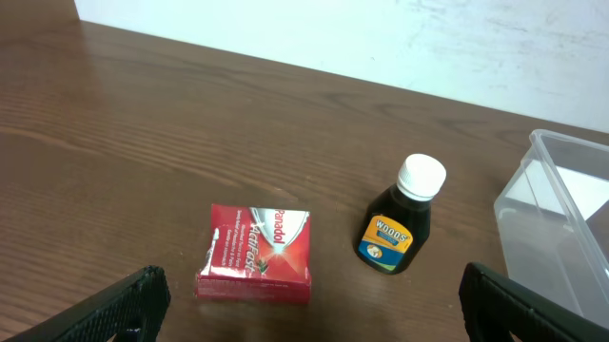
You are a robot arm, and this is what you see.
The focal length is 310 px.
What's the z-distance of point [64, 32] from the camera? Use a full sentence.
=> From where the picture was taken, point [64, 32] is about 56.0 centimetres away.
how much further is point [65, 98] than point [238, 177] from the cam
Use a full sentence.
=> Point [65, 98] is farther from the camera than point [238, 177] by 6.3 centimetres.
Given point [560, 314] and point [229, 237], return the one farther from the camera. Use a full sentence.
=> Of the pair point [560, 314] and point [229, 237], the one farther out is point [229, 237].
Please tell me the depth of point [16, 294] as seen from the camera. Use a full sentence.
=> The depth of point [16, 294] is 22.0 centimetres.
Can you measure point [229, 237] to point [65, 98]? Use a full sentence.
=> The estimated distance from point [65, 98] to point [229, 237] is 34.4 centimetres.
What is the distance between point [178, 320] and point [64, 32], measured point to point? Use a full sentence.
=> Between point [178, 320] and point [64, 32], the distance is 60.8 centimetres.
